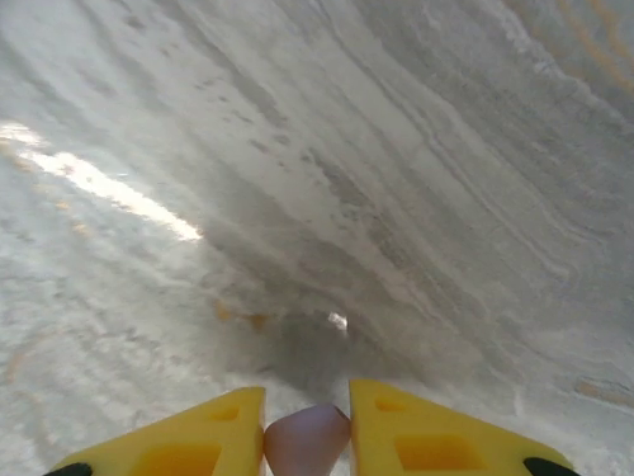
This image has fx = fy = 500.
Depth of the pale pinkish earbud @ (x=306, y=438) from the viewer, in cm? Use a full sentence.
The camera sees the pale pinkish earbud @ (x=306, y=438) at a depth of 9.1 centimetres.
Say the depth of the tabletop @ (x=426, y=169). Give it in cm. Use a full sentence.
From the viewpoint of this photo, the tabletop @ (x=426, y=169) is 8.5 centimetres away.
From the camera, how far is the point at (x=294, y=154), in cm? Use a full sentence.
The estimated depth of the point at (x=294, y=154) from the camera is 8.5 centimetres.
